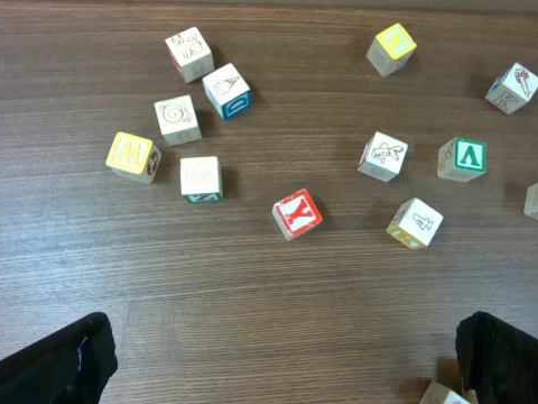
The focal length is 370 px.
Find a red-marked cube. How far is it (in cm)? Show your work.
Pixel: (295, 211)
Edges: (279, 224), (314, 204)
Span in pixels = sqrt((314 - 279)^2 + (224 - 204)^2) = 40 px
Actual span ≈ 3.2 cm
Distance from the camera = focal length * actual span / span in pixels = 370 * 3.2 / 40 = 29.6 cm
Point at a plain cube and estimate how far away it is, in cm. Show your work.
Pixel: (385, 152)
Edges: (374, 177), (392, 137)
Span in pixels = sqrt((392 - 374)^2 + (177 - 137)^2) = 44 px
Actual span ≈ 3.8 cm
Distance from the camera = focal length * actual span / span in pixels = 370 * 3.8 / 44 = 32.0 cm
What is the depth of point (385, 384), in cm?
29.7
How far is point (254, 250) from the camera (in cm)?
31.2
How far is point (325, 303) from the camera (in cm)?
30.7
